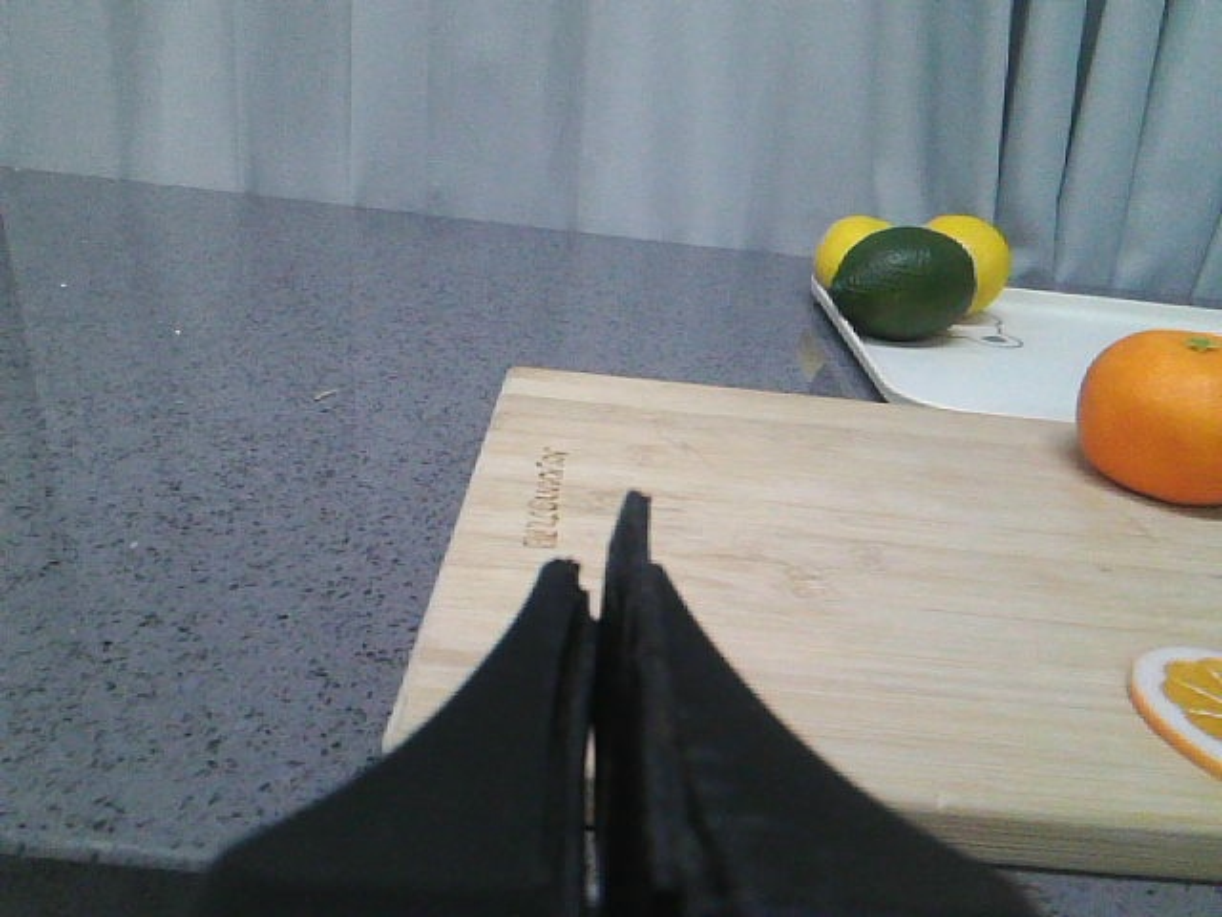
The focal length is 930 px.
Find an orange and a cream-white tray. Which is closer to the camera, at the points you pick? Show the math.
Orange: pixel (1152, 390), depth ~ 34.6 cm
Cream-white tray: pixel (1016, 362), depth ~ 54.7 cm
Compare the depths: 34.6 < 54.7
Closer: orange
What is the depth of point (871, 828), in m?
0.066
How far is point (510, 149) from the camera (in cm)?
75.1
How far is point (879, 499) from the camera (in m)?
0.333
